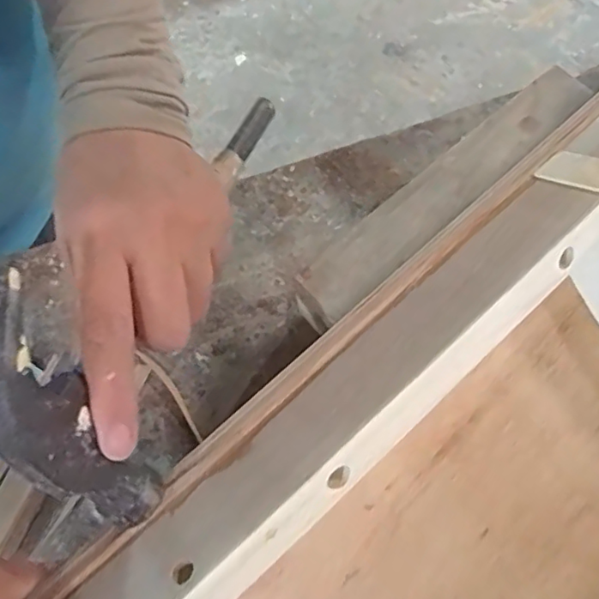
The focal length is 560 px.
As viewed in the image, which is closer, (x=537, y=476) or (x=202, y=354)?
(x=537, y=476)

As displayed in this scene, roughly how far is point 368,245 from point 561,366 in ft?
0.402

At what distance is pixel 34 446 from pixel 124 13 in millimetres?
186

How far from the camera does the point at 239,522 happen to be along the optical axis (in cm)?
20.4

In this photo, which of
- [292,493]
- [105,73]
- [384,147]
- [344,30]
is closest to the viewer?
[292,493]

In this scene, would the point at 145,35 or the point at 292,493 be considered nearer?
the point at 292,493

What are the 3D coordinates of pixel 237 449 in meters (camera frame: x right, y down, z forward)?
(-0.025, 0.060, 0.229)

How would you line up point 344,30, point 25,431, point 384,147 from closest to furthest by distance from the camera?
point 25,431 < point 384,147 < point 344,30

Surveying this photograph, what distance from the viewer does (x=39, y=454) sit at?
184 mm

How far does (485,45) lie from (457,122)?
1.280 m

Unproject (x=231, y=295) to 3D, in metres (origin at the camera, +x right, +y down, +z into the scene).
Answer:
(-0.044, -0.003, 0.365)

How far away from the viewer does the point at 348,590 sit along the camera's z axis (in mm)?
273

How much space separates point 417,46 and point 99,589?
5.133ft

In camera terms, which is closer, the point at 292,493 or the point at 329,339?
the point at 292,493

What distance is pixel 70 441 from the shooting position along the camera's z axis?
0.193 metres

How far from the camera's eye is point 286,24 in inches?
60.01

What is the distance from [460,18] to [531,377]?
4.895 feet

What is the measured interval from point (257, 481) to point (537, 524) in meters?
0.165

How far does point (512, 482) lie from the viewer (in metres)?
0.291

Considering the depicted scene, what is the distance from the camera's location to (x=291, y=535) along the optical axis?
0.685ft

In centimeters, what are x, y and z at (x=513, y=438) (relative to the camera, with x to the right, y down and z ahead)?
(11.2, 7.2, 29.3)

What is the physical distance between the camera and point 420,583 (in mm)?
281

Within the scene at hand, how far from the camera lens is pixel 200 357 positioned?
1.156 feet
